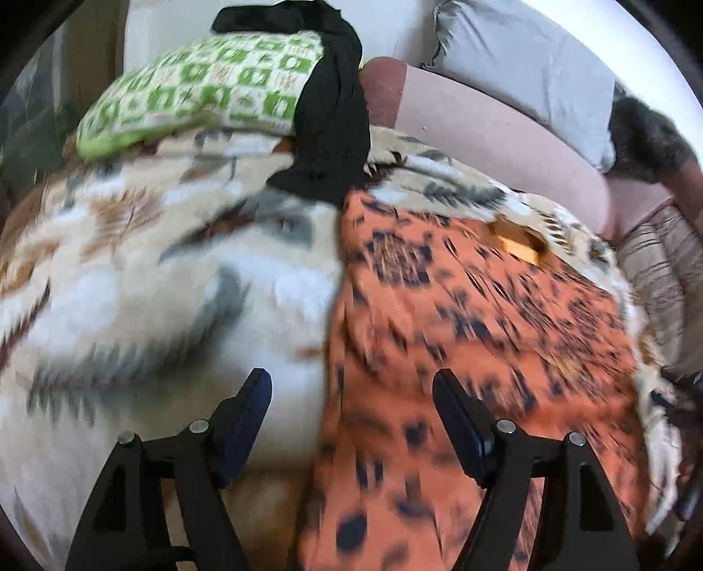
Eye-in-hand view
The direct distance between the pink cushion near column 483, row 141 and the black garment near column 334, row 110 works out to 12.4 inches.
Of the black garment near column 334, row 110 and the pink cushion near column 483, row 141, the more remote from the camera is the pink cushion.
The estimated distance from pixel column 487, row 361 to the leaf-patterned blanket near column 154, row 286 is 10.0 inches.
The camera is separated from the leaf-patterned blanket near column 154, row 286 by 6.4 inches.
